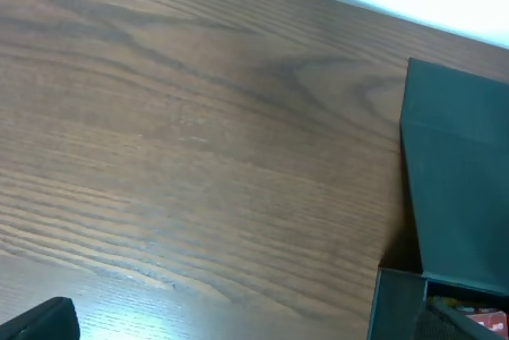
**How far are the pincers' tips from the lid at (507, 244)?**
Approximately 35.6cm

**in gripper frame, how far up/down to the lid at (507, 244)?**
12.8cm down

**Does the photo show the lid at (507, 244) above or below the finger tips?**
Above

